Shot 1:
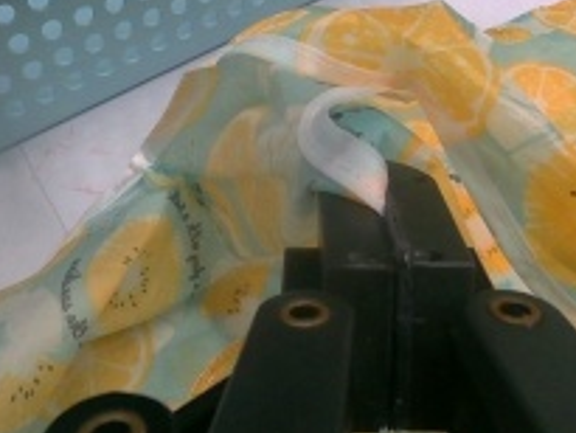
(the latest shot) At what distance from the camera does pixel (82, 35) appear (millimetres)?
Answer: 274
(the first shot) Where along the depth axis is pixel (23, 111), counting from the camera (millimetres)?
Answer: 287
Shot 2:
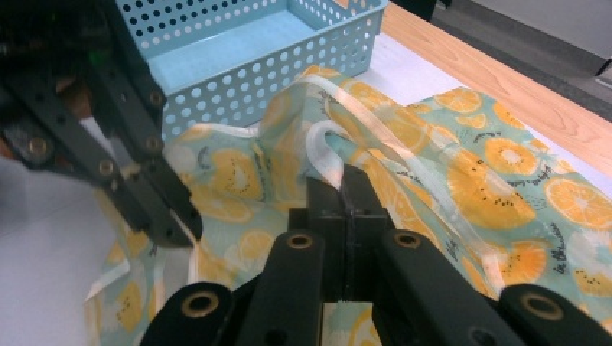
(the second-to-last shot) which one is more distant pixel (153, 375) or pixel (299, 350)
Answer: pixel (153, 375)
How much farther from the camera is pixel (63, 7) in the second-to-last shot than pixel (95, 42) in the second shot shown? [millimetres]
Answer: 126
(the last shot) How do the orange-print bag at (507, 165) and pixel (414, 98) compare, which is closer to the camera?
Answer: orange-print bag at (507, 165)
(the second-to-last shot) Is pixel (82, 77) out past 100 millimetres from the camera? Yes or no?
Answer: yes
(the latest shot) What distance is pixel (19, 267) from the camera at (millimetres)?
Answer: 260
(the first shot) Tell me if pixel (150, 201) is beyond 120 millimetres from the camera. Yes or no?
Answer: yes
